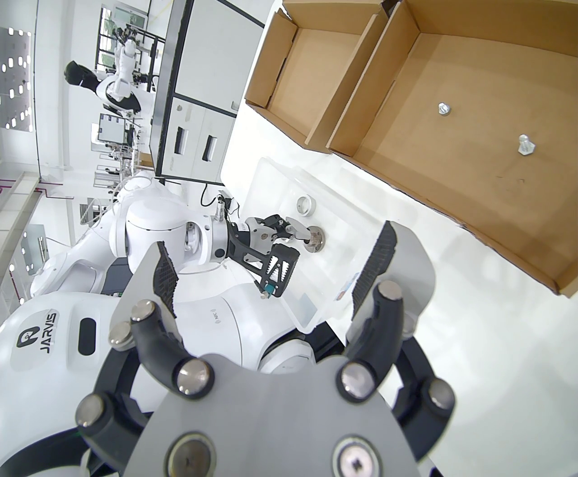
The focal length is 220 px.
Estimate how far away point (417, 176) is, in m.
0.299
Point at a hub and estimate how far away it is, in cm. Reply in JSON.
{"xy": [317, 238], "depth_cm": 43.1}
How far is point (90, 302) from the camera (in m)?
0.385
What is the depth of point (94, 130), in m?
4.802
